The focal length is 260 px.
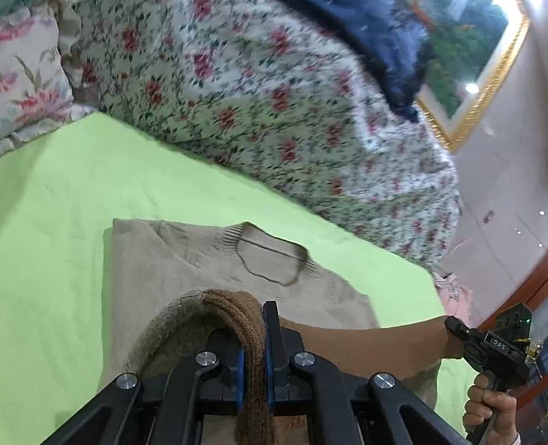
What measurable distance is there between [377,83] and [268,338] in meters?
0.615

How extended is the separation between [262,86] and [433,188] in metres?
0.667

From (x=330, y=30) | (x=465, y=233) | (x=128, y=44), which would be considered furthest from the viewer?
(x=465, y=233)

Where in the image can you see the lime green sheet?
(28, 219)

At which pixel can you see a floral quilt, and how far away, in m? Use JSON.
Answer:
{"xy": [260, 97], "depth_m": 0.413}

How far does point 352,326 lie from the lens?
424mm

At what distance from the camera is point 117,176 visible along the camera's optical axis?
1.013 ft

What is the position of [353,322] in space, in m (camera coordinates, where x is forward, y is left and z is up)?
(0.431, -0.146, -0.177)

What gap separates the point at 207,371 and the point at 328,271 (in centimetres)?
43.1

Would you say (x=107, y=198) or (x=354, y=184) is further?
(x=354, y=184)

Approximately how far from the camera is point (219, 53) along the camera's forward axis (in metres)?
0.356

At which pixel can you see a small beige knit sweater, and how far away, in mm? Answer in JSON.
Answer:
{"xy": [192, 270], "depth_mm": 282}

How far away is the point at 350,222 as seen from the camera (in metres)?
0.682

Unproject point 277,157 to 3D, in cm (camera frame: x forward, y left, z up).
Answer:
(51.6, -0.8, 13.2)

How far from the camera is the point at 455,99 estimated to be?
74.5 centimetres

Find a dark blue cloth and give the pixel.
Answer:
[382, 30]

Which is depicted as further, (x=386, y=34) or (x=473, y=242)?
(x=473, y=242)

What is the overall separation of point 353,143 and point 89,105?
1.733 ft

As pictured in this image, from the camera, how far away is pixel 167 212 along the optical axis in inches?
13.06

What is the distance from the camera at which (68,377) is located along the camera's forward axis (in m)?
0.131

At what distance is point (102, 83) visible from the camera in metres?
0.340
